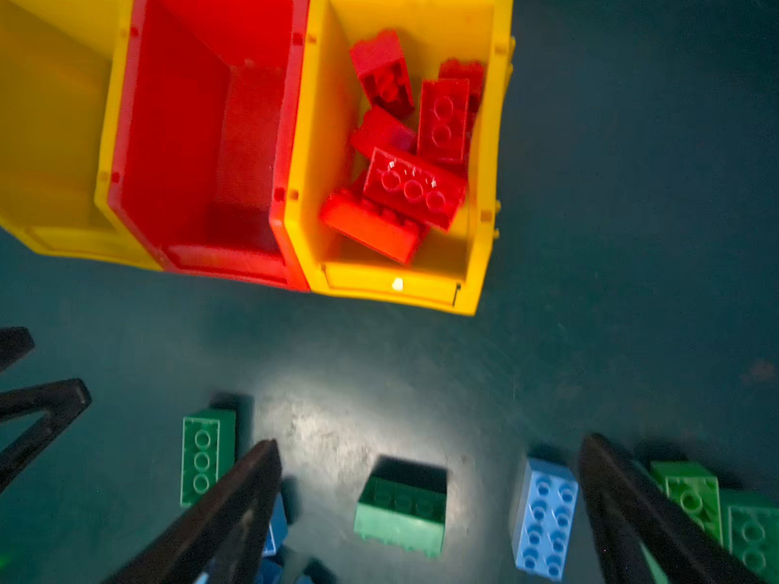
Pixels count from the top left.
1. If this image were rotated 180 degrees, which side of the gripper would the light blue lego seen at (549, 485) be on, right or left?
Left.
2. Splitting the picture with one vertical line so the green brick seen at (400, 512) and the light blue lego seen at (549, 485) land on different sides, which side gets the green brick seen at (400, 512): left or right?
Left.
